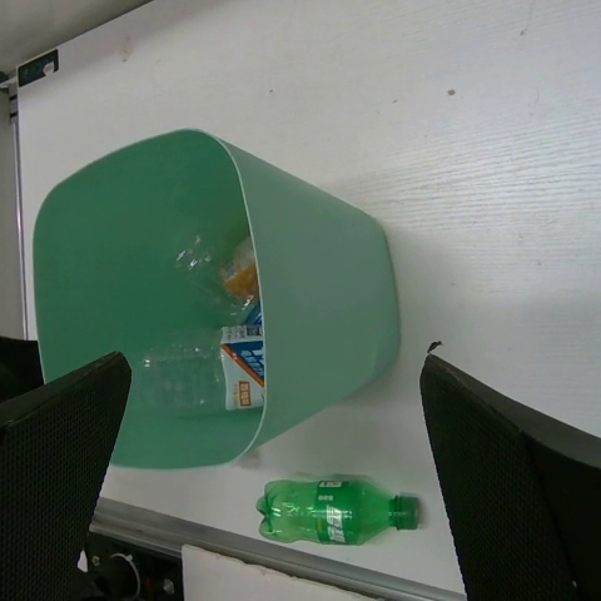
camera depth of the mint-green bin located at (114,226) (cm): 39.6
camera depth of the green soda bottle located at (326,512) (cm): 47.6
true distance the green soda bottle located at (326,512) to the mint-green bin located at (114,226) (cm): 32.9
